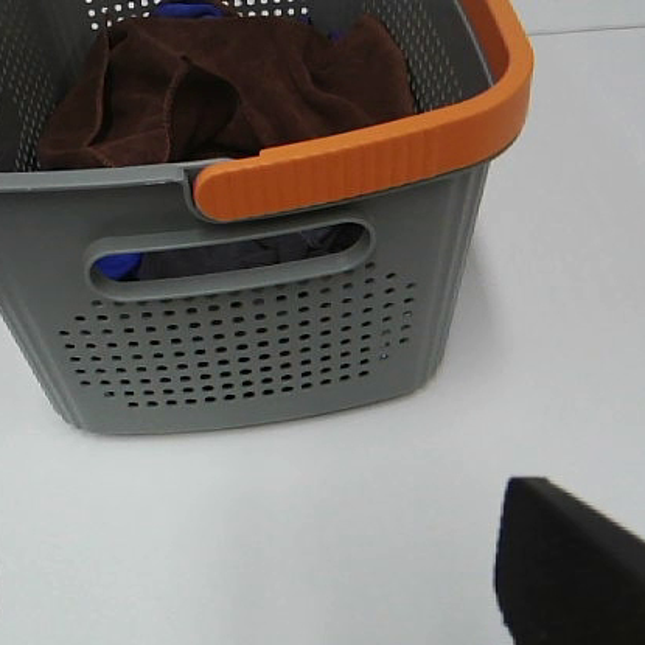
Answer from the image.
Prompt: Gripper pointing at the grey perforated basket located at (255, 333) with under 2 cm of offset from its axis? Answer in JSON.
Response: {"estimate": false}

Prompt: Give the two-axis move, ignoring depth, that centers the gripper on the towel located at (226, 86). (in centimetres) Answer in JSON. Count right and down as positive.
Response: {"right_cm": -0.1, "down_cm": -5.0}

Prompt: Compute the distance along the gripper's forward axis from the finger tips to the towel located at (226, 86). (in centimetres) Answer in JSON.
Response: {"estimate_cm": 38.7}

